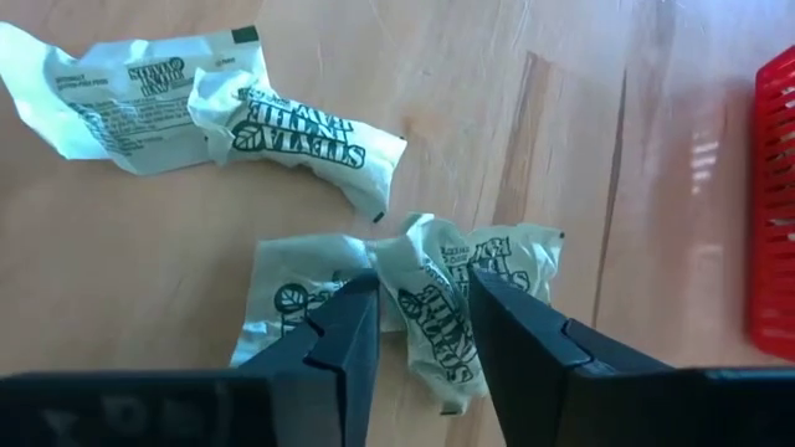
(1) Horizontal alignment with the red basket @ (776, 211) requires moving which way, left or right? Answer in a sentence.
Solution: Pretty sure it's right.
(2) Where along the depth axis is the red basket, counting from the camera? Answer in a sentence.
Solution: That's 6.1 inches.
